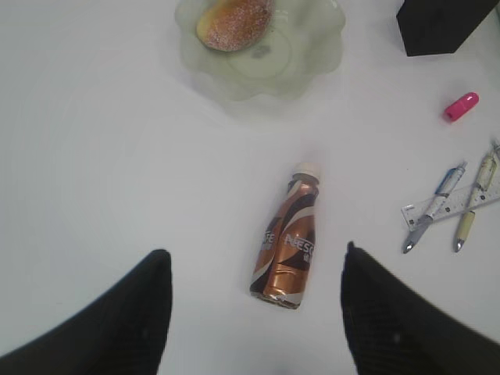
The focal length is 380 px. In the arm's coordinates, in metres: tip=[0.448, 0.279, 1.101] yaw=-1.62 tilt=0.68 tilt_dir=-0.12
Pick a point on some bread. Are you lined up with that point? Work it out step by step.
Bread: at (232, 22)
Where the gripper would land if lowered straight down: (234, 293)
Offset right in the image ≈ -0.012 m
Offset up in the image ≈ 0.325 m
Image right, in the arm's axes = (cos(yaw), sin(yaw)) = (cos(-1.62), sin(-1.62)) = (-0.049, -0.999)
Image up, in the arm's axes = (-sin(yaw), cos(yaw)) = (0.999, -0.049)
Move = offset right × image right + offset up × image up = -0.012 × (-0.049, -0.999) + 0.325 × (0.999, -0.049) = (0.325, -0.004) m
New position = tip + move = (0.448, 0.279) + (0.325, -0.004) = (0.773, 0.275) m
Distance to move = √(0.325² + (-0.004)²) = 0.325 m
Lined up (within 0.02 m)? 0.325 ≥ 0.02, so no
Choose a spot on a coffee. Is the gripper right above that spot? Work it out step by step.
Coffee: at (287, 254)
Where the gripper would land if lowered straight down: (234, 293)
Offset right in the image ≈ 0.052 m
Offset up in the image ≈ 0.038 m
Image right, in the arm's axes = (cos(yaw), sin(yaw)) = (cos(-1.62), sin(-1.62)) = (-0.049, -0.999)
Image up, in the arm's axes = (-sin(yaw), cos(yaw)) = (0.999, -0.049)
Move = offset right × image right + offset up × image up = 0.052 × (-0.049, -0.999) + 0.038 × (0.999, -0.049) = (0.035, -0.054) m
New position = tip + move = (0.448, 0.279) + (0.035, -0.054) = (0.483, 0.225) m
Distance to move = √(0.035² + (-0.054)²) = 0.064 m
Lined up (within 0.02 m)? 0.064 ≥ 0.02, so no
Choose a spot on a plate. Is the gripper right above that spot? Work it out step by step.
Plate: at (312, 62)
Where the gripper would land if lowered straight down: (234, 293)
Offset right in the image ≈ 0.097 m
Offset up in the image ≈ 0.294 m
Image right, in the arm's axes = (cos(yaw), sin(yaw)) = (cos(-1.62), sin(-1.62)) = (-0.049, -0.999)
Image up, in the arm's axes = (-sin(yaw), cos(yaw)) = (0.999, -0.049)
Move = offset right × image right + offset up × image up = 0.097 × (-0.049, -0.999) + 0.294 × (0.999, -0.049) = (0.289, -0.111) m
New position = tip + move = (0.448, 0.279) + (0.289, -0.111) = (0.737, 0.168) m
Distance to move = √(0.289² + (-0.111)²) = 0.310 m
Lined up (within 0.02 m)? 0.310 ≥ 0.02, so no
